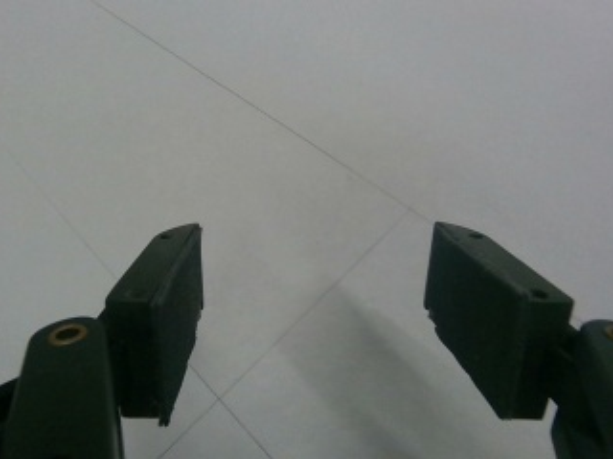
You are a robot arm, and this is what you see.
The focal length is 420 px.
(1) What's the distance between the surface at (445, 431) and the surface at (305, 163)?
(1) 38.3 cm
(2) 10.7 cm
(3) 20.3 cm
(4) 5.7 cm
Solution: (2)
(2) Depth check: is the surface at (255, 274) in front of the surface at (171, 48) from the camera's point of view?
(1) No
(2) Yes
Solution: (2)
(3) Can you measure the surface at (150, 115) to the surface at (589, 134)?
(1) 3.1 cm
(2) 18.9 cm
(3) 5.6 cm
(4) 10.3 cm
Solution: (2)
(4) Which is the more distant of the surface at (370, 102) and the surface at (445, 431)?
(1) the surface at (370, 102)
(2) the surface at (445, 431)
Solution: (1)
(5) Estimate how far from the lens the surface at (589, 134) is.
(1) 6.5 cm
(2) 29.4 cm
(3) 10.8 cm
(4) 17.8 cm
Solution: (4)
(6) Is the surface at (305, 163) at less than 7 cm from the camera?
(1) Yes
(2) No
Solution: (2)
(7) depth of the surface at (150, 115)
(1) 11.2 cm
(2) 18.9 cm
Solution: (2)
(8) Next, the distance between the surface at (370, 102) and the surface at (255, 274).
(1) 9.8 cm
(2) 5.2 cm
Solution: (1)
